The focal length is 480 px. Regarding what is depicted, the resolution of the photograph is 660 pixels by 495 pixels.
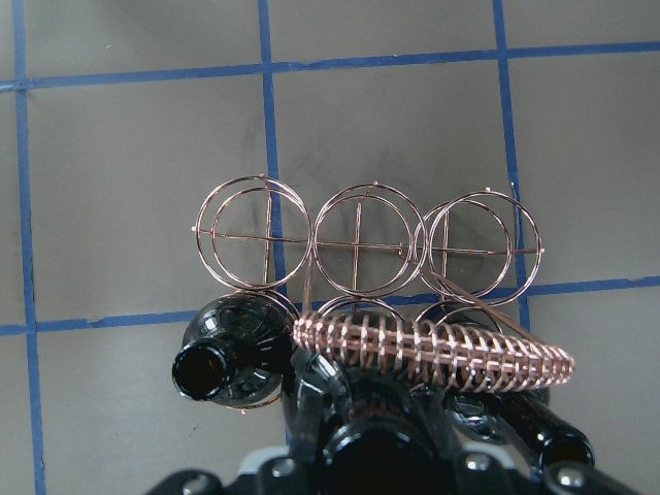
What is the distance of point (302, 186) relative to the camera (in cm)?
46.8

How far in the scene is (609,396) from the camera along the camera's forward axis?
0.472 metres

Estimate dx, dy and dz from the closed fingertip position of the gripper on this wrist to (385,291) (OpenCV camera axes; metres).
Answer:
(0.037, -0.014, 0.308)

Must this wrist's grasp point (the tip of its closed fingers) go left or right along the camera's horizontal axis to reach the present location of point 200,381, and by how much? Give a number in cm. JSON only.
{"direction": "left", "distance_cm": 7.1}

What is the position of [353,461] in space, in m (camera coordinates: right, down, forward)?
(0.004, 0.053, 0.116)

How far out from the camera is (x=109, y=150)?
1.525 feet

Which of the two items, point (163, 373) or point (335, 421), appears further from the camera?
point (163, 373)

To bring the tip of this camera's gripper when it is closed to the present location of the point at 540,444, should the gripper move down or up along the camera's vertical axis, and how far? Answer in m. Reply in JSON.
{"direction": "down", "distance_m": 0.034}

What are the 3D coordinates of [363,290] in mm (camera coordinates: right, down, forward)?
(27, 45, 466)

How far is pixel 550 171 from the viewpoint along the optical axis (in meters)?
0.475

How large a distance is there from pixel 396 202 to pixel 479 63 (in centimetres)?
16.3

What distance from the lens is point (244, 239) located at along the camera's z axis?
46.6 centimetres

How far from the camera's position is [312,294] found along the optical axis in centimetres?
46.6

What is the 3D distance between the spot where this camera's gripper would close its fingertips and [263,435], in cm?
33.8

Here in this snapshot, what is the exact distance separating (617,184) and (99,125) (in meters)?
0.516

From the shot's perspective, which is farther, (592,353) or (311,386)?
(592,353)

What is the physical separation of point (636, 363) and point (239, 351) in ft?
1.392

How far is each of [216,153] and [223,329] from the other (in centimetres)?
23.7

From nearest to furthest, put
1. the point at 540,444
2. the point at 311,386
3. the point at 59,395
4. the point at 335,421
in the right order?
1. the point at 335,421
2. the point at 311,386
3. the point at 540,444
4. the point at 59,395

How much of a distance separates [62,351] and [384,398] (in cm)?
42.6

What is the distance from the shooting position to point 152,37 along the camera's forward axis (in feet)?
1.536

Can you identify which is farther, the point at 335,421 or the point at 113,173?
the point at 113,173

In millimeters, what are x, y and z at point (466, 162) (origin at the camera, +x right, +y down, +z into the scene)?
(129, -82, 473)

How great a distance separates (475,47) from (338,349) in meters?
0.420

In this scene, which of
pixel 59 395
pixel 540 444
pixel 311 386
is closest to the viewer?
pixel 311 386

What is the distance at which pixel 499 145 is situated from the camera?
47.4 centimetres

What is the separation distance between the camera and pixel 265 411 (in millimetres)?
463
